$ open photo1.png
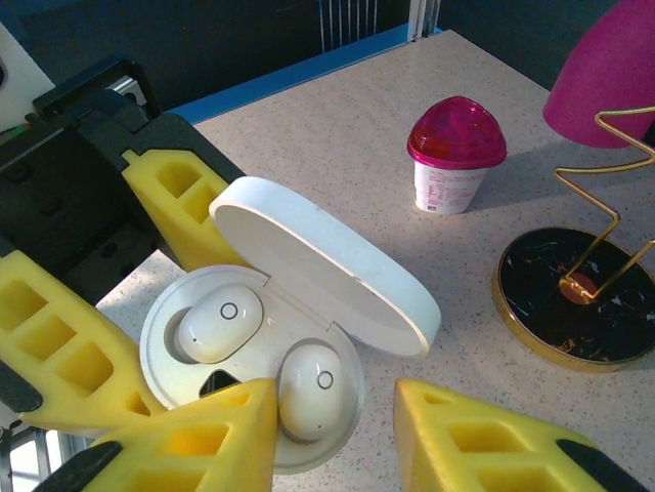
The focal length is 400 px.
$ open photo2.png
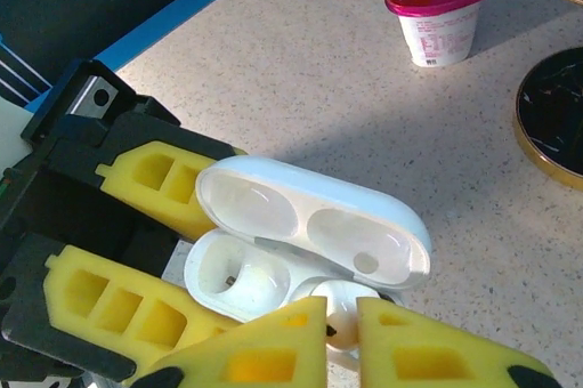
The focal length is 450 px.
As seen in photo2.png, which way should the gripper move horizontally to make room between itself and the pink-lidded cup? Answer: Left.
